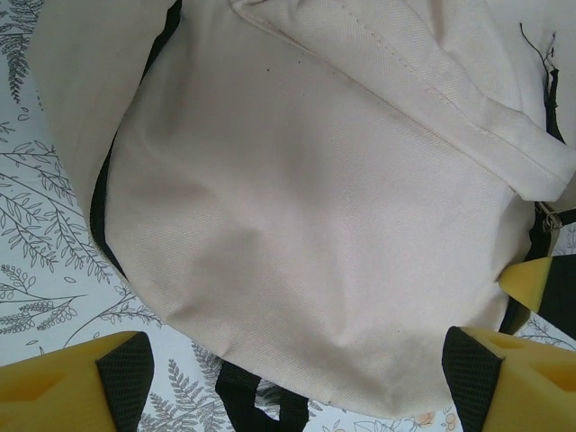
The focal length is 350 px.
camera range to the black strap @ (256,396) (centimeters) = 22.2
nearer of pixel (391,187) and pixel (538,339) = pixel (391,187)
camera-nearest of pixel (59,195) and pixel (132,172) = pixel (132,172)
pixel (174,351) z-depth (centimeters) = 20.6
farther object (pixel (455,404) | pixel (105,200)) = pixel (105,200)
